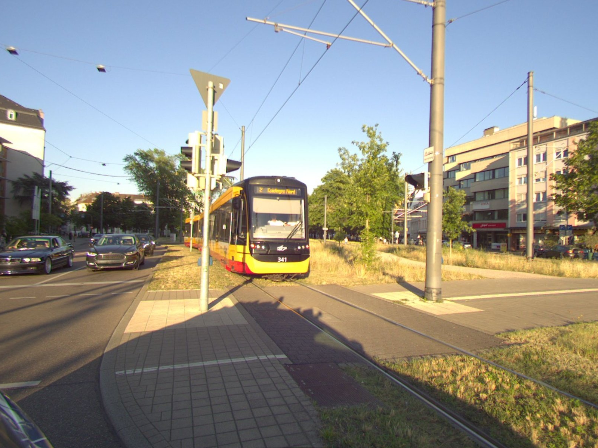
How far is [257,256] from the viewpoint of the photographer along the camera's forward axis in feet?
36.2

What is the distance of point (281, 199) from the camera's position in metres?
12.0

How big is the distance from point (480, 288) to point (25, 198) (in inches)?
3198

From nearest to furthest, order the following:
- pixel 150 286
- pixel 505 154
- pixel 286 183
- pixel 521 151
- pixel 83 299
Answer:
pixel 83 299, pixel 150 286, pixel 286 183, pixel 521 151, pixel 505 154

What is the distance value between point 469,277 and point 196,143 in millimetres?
10684

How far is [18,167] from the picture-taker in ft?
226

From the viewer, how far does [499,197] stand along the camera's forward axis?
71.3m

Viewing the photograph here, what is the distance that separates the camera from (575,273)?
14.5 meters

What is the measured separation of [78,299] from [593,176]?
43.8 meters

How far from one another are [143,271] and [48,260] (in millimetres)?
3296

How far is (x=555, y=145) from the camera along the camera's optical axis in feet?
177

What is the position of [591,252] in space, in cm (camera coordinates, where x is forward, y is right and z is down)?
(3848, 3049, 284)

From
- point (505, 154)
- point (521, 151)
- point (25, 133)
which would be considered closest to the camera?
point (521, 151)

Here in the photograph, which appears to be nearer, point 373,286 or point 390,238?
point 373,286

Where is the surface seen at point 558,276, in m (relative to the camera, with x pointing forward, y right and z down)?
(14.75, 10.36, 2.02)

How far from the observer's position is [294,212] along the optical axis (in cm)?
1206

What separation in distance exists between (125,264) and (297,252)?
7.48 meters

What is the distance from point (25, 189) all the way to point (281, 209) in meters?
69.2

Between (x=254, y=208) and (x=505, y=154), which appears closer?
(x=254, y=208)

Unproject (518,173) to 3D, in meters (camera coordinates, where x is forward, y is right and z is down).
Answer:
(60.01, 35.60, -7.95)

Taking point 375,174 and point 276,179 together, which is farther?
point 375,174

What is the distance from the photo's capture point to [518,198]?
2358 inches

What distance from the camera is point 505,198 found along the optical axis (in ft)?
229
